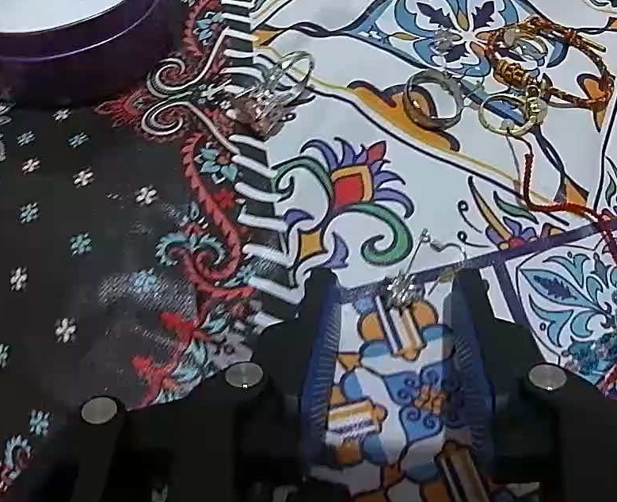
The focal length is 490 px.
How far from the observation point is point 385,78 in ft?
0.54

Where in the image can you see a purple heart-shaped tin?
(55, 23)

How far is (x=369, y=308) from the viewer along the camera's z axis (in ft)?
0.42

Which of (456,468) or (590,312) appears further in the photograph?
(590,312)

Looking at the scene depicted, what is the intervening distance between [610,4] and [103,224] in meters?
0.26

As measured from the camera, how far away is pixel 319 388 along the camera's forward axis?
91 mm

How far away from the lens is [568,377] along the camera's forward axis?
0.245 feet

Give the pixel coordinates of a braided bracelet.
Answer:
(547, 64)

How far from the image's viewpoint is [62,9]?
0.15m

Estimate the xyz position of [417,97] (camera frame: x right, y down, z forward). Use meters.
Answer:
(0.038, -0.054, 0.162)

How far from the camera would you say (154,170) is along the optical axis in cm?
14.1

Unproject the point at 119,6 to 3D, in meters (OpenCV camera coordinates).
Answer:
(-0.064, -0.073, 0.134)

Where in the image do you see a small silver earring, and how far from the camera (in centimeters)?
(404, 285), 13.2 centimeters

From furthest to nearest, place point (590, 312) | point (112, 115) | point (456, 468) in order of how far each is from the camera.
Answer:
point (112, 115), point (590, 312), point (456, 468)

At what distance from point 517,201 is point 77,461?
5.47 inches

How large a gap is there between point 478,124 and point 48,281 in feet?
0.48

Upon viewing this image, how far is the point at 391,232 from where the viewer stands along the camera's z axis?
0.14m

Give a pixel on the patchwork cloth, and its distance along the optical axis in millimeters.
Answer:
(1, 207), 132 millimeters

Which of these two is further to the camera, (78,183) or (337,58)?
(337,58)

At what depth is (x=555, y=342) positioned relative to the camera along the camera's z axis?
125 mm
